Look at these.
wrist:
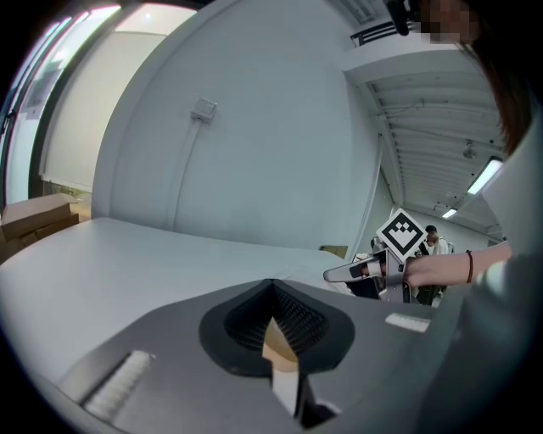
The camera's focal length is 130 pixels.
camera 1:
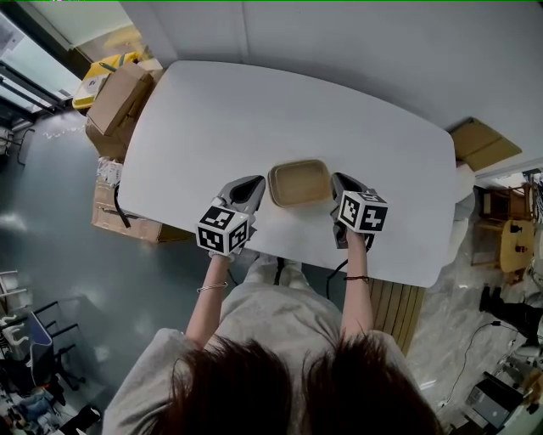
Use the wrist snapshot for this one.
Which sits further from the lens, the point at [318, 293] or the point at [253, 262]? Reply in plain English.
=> Measured from the camera, the farther of the point at [253, 262] and the point at [318, 293] is the point at [253, 262].
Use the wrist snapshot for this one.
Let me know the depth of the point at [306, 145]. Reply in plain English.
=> The camera is separated from the point at [306, 145] by 72.3 centimetres.
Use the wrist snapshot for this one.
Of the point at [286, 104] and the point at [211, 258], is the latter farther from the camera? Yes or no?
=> no
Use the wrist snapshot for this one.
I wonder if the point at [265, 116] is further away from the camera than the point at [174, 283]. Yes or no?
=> yes
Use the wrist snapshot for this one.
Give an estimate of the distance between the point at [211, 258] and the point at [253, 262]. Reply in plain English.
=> The distance of the point at [211, 258] from the point at [253, 262] is about 14.3 centimetres.
